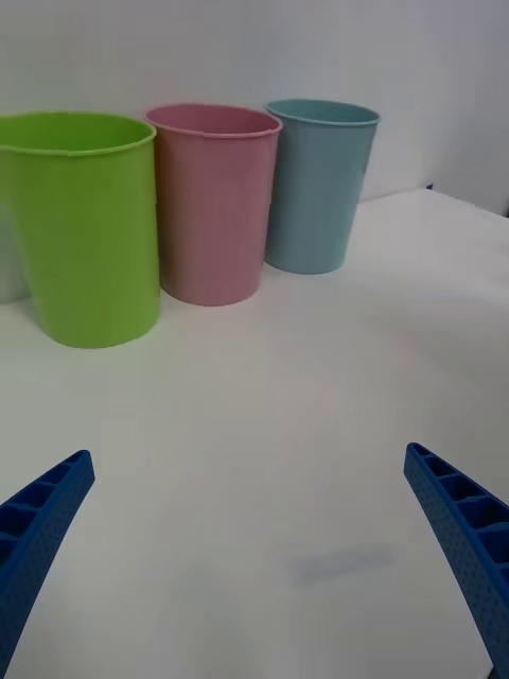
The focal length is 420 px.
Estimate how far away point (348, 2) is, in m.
0.62
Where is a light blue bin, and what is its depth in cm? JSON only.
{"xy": [319, 184], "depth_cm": 57.7}
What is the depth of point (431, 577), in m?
0.31
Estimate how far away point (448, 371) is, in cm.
50.4
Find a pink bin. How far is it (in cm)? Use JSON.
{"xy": [213, 202], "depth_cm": 48.4}
